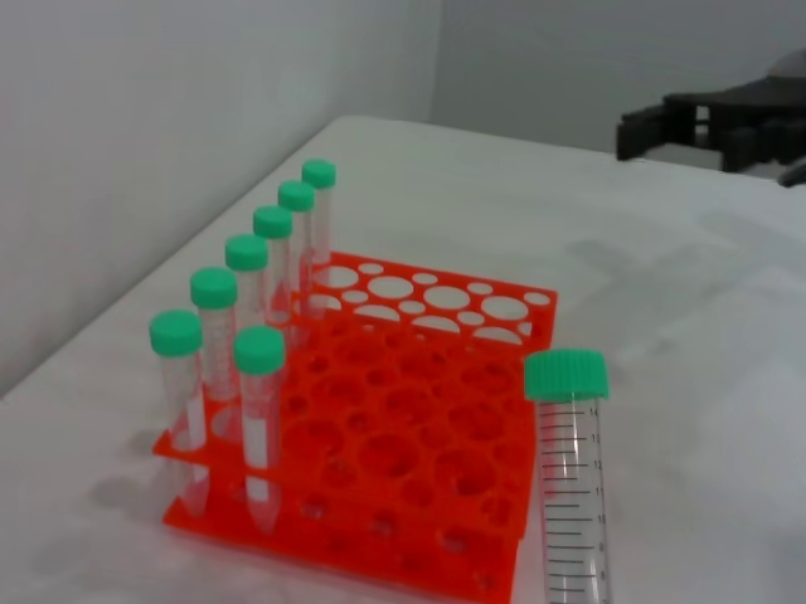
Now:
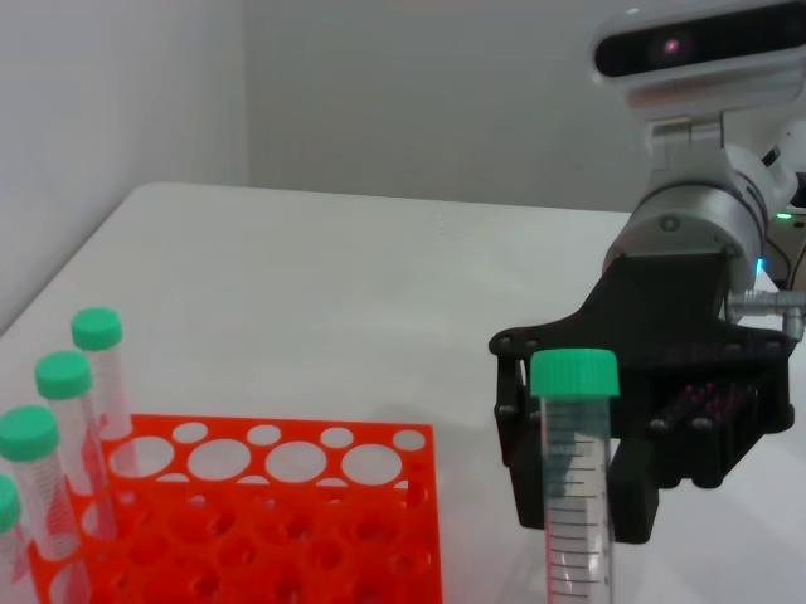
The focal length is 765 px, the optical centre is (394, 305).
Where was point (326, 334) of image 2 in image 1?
[481, 239]
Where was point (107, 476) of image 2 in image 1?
[312, 283]
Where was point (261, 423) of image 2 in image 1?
[423, 271]
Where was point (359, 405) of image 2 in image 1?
hidden
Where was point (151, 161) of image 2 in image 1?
[352, 97]
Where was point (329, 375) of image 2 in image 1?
[478, 267]
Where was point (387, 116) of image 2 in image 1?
[563, 83]
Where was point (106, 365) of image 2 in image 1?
[322, 203]
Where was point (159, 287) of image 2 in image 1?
[350, 190]
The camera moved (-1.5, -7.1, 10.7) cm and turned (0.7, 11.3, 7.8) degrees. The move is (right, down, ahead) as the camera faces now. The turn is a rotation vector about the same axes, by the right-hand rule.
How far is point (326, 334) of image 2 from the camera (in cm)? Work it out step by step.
Same point in image 1: (481, 239)
Lens distortion: small
Corrected for the turn = (481, 239) rotated by (-0.7, -11.3, -7.8) degrees = (321, 248)
Parallax in y = 248 − 334 = -86 px
Pixels from centre = 248 − 305 = -57 px
Depth = (focal length × move down − pixels from centre × move ahead) ÷ parallax = (765 × (-7.1) − (-57) × 10.7) ÷ (-86) = (-5431.5 − (-609.9)) ÷ (-86) = -4821.6 ÷ (-86) = 56.1 cm
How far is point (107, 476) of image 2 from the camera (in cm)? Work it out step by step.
Same point in image 1: (312, 283)
Lens distortion: small
Corrected for the turn = (312, 283) rotated by (-0.7, -11.3, -7.8) degrees = (153, 314)
Parallax in y = 314 − 476 = -162 px
Pixels from centre = 314 − 305 = 9 px
Depth = (focal length × move down − pixels from centre × move ahead) ÷ parallax = (765 × (-7.1) − 9 × 10.7) ÷ (-162) = (-5431.5 − 96.3) ÷ (-162) = -5527.8 ÷ (-162) = 34.1 cm
